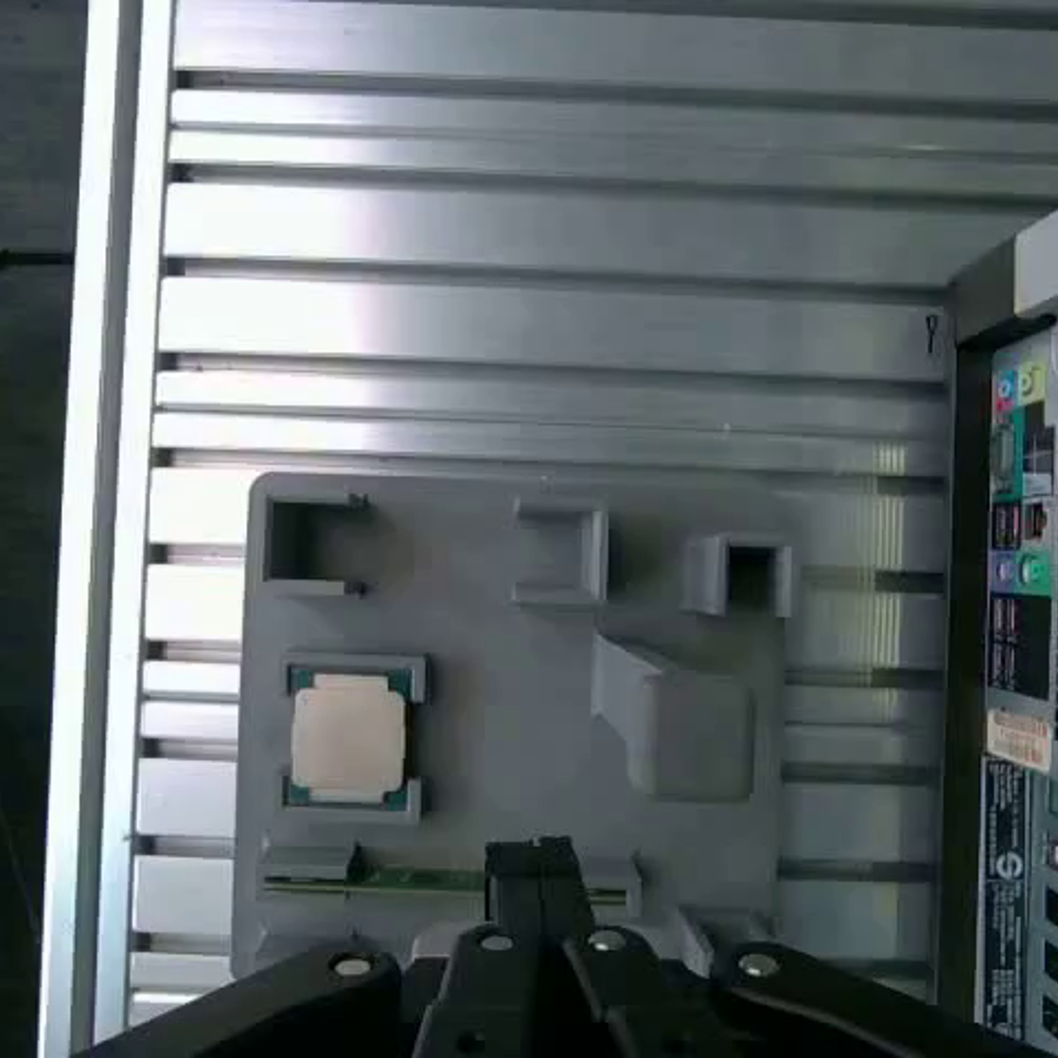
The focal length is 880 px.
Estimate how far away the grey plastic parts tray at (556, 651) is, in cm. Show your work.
Physical size ≈ 21.7 cm
Opposite edges: (242, 723), (779, 733)
Size in pixels = √((779 − 242)² + (733 − 723)²) = 537 px
Distance = focal length × physical size / size in pixels = 880 × 21.7 / 537 = 35.6 cm
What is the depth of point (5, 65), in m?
1.251
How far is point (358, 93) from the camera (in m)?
0.366
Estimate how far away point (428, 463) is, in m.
0.362
